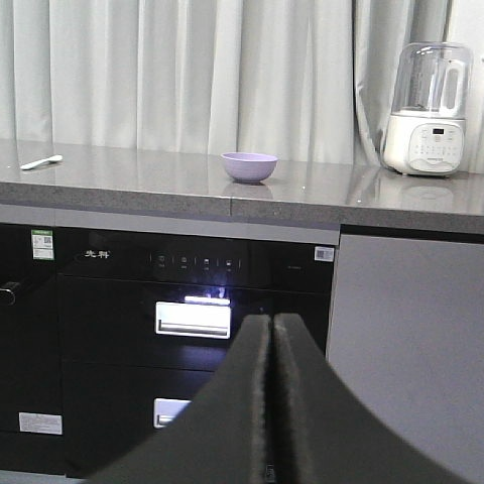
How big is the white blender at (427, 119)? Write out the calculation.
Real size ≈ 36.4 cm
Edges: (420, 173), (438, 43)
Apparent size = √((438 - 420)² + (173 - 43)²) = 131 px
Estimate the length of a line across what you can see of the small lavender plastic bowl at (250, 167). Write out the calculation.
Real size ≈ 11.4 cm
Edges: (225, 167), (274, 167)
Apparent size = 274 - 225 = 49 px
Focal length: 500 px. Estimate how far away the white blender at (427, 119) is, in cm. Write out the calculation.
Depth = focal length × real size / apparent size = 500 × 36.4 / 131 = 138.9 cm
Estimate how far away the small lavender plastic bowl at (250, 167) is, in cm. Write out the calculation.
Depth = focal length × real size / apparent size = 500 × 11.4 / 49 = 116.3 cm
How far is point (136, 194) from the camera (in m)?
1.020
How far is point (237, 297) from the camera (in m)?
1.093
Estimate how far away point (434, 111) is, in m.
1.434
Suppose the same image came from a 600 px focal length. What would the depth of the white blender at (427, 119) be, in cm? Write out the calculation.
Depth = focal length × real size / apparent size = 600 × 36.4 / 131 = 166.7 cm
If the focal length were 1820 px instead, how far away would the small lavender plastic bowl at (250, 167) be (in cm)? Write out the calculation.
Depth = focal length × real size / apparent size = 1820 × 11.4 / 49 = 423.4 cm
